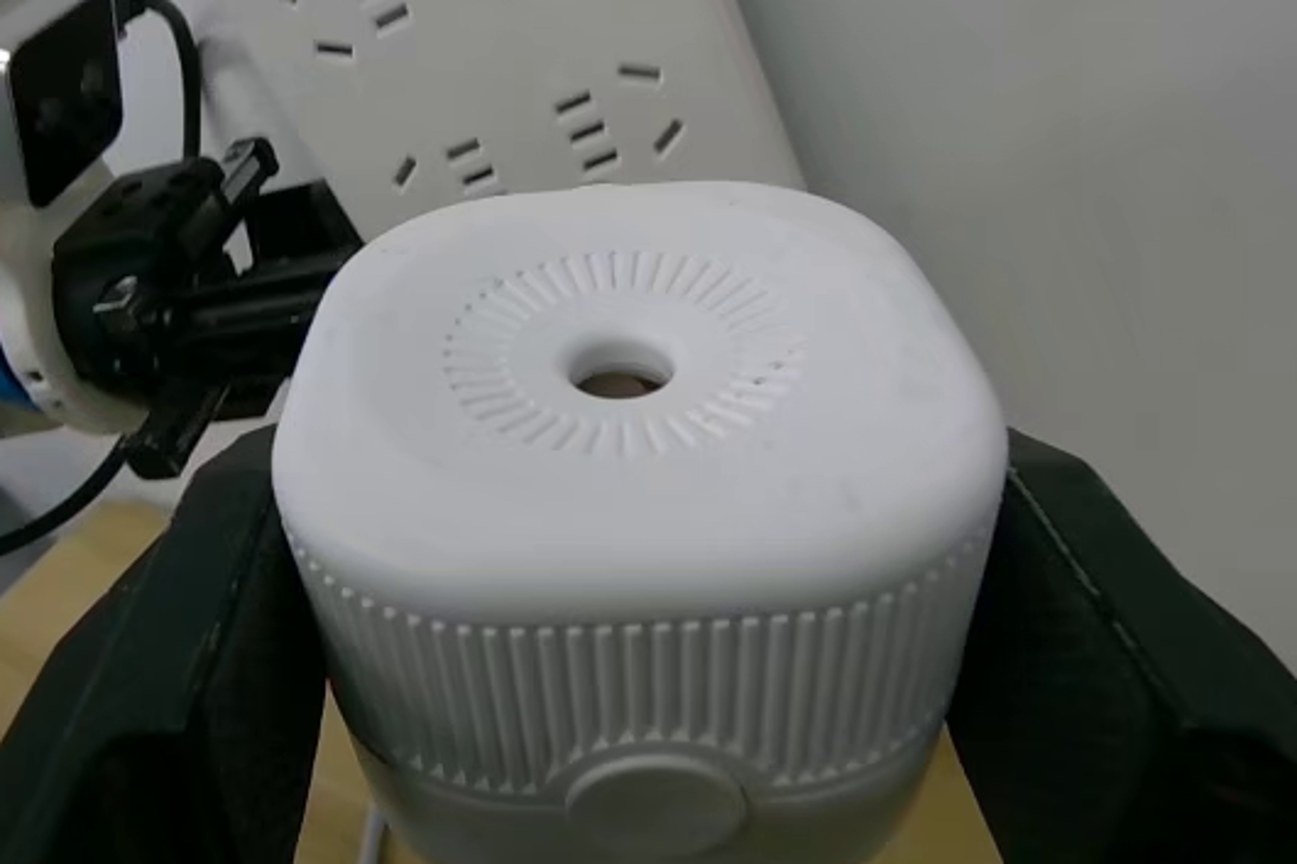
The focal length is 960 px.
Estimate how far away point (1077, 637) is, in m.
0.07
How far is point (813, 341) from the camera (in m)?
0.08
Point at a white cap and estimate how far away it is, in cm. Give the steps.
Position in the image: (644, 637)
Edges: (302, 558), (989, 530)
Size in the image = sqrt((989 - 302)^2 + (558 - 530)^2) = 688 px
Actual size: about 4.8 cm
Depth = focal length * actual size / size in the image = 960 * 4.8 / 688 = 6.7 cm
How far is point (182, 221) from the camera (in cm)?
21.3
